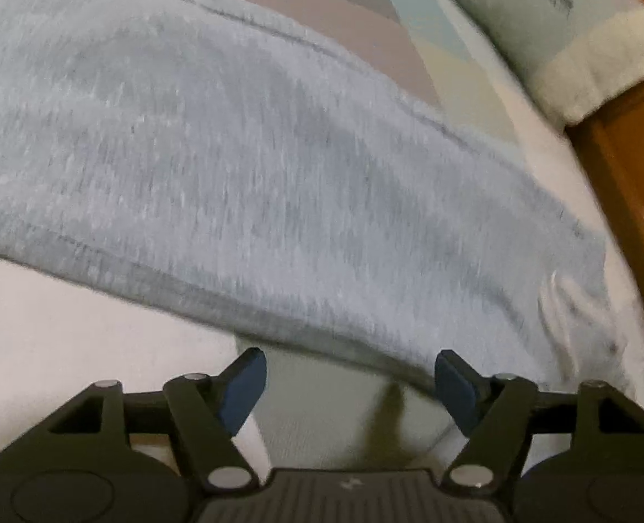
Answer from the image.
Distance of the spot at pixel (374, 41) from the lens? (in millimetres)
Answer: 307 mm
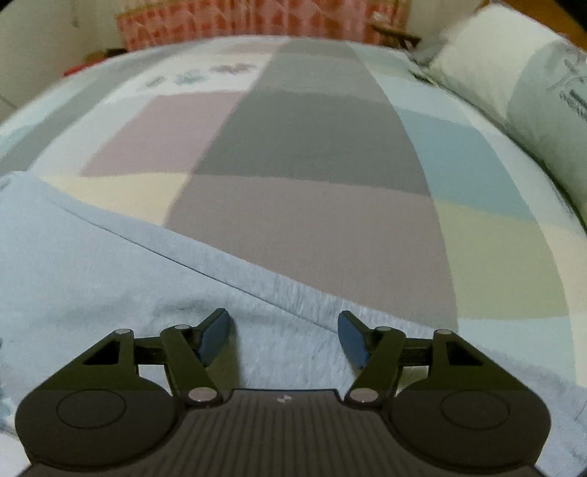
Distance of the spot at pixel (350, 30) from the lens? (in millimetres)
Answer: 1338 mm
